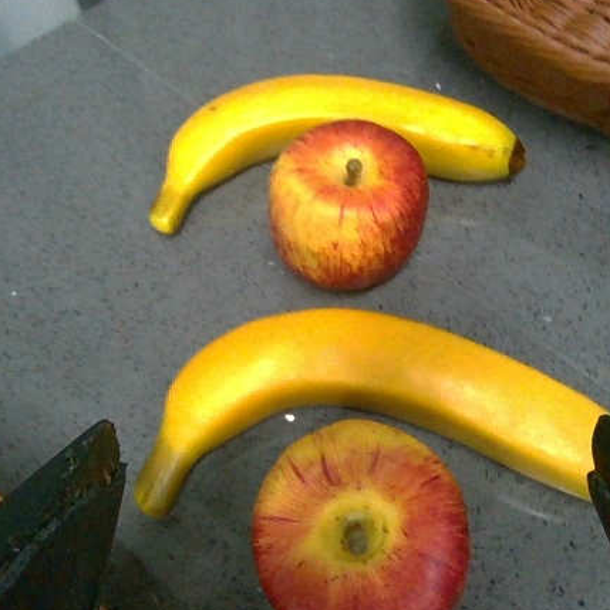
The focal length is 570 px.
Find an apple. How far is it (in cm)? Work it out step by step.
Pixel: (360, 529)
Opposite edges: (252, 529), (468, 529)
Size in the image = 468 - 252 = 216 px
Real size ≈ 6.3 cm
Depth = focal length × real size / size in the image = 570 × 6.3 / 216 = 16.6 cm
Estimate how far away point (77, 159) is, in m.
0.34
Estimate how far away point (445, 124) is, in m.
0.28
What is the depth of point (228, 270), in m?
0.29
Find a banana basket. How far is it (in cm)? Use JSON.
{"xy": [587, 63], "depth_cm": 26.1}
